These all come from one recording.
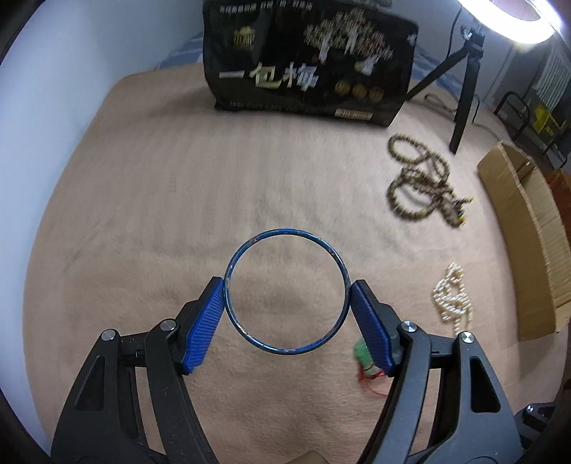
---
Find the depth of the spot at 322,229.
175mm.
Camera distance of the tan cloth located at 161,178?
191mm.
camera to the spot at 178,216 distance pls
173mm.
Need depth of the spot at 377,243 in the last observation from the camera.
171mm.
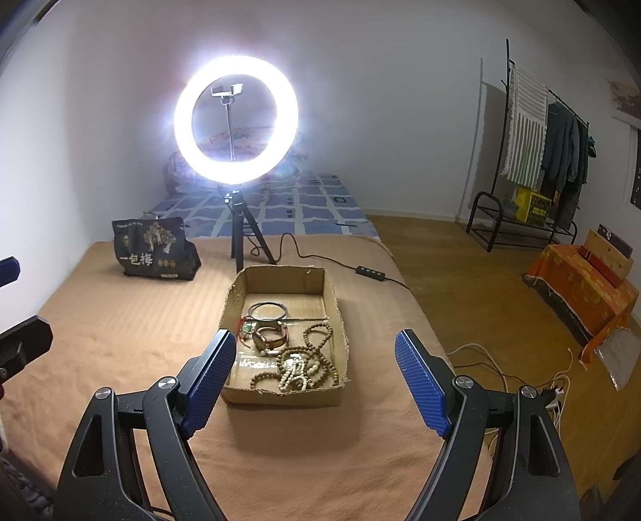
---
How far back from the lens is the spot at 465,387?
69mm.
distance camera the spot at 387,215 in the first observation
184mm.
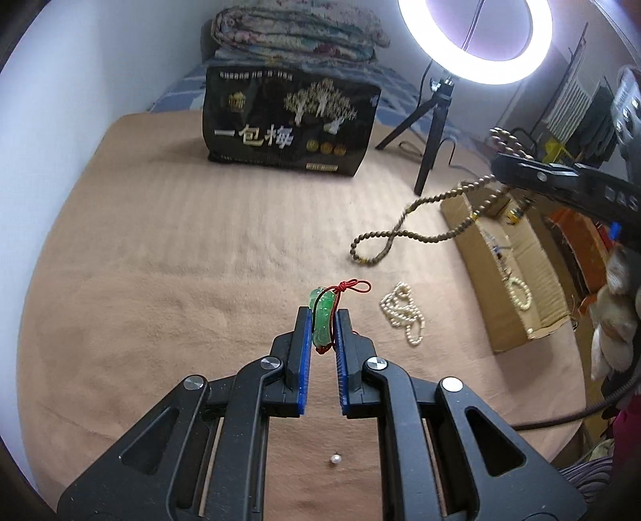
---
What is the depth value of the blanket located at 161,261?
227mm.
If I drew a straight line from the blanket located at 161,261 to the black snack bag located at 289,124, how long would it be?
238mm.
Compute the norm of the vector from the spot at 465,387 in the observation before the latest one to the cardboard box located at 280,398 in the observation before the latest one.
249mm.
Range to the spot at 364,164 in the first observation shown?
212mm.
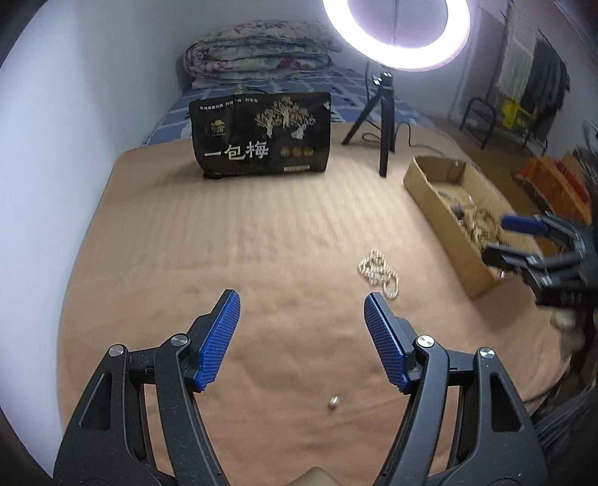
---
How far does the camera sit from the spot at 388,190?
399mm.
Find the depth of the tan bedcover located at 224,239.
313mm.
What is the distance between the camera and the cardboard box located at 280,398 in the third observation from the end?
267mm.
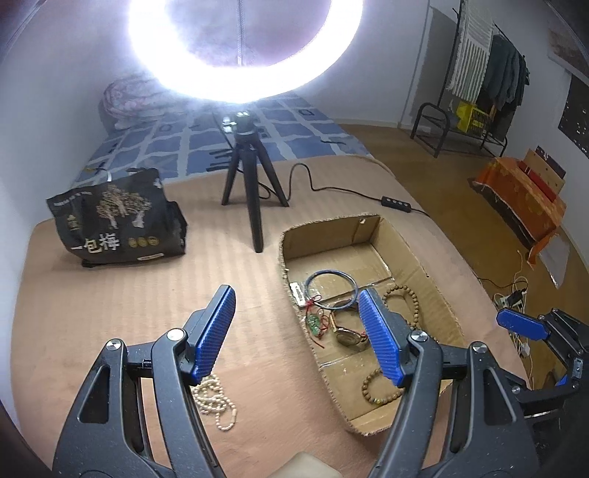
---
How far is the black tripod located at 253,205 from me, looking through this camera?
326mm.
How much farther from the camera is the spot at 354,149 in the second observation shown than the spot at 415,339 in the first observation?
1541mm.
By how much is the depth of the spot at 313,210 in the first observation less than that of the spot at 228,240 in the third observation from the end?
80mm.
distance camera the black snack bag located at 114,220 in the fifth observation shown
256mm.
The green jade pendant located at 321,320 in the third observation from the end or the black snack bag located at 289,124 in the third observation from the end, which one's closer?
The green jade pendant.
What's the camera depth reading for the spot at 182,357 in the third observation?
184mm.
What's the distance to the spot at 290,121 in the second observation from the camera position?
380mm.
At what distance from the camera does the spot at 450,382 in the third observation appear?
62mm.
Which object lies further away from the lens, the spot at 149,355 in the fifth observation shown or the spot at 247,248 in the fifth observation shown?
The spot at 247,248 in the fifth observation shown.
